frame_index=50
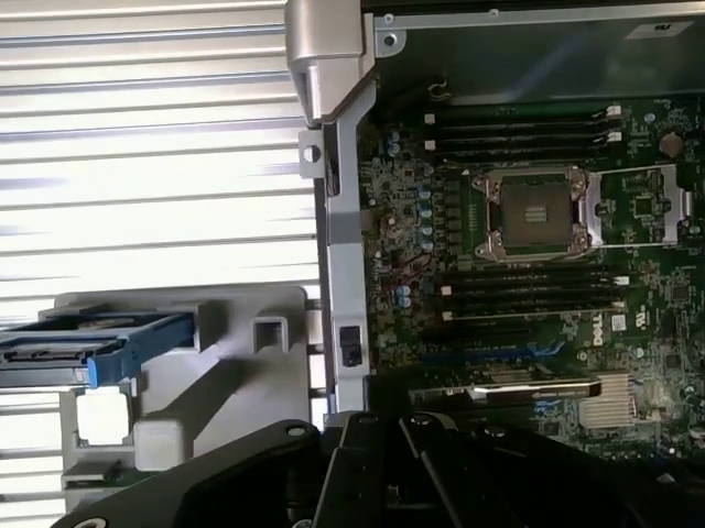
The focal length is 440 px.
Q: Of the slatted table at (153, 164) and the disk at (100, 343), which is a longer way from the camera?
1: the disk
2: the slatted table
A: 2
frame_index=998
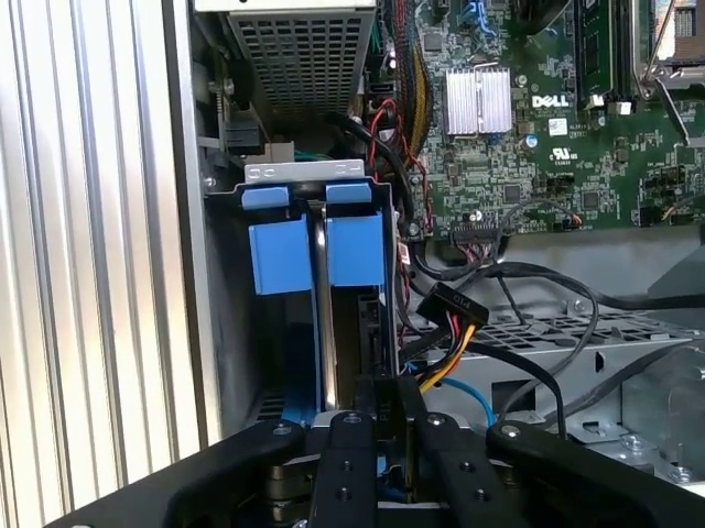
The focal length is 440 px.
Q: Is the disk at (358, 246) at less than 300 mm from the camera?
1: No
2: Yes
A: 2
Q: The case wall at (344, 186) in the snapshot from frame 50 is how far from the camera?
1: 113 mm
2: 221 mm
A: 2
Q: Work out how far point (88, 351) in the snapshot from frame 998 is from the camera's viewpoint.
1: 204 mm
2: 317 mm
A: 2
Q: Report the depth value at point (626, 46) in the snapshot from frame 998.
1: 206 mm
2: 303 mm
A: 2
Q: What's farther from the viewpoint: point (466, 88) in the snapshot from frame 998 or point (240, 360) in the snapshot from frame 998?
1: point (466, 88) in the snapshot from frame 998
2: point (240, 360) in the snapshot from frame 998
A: 1
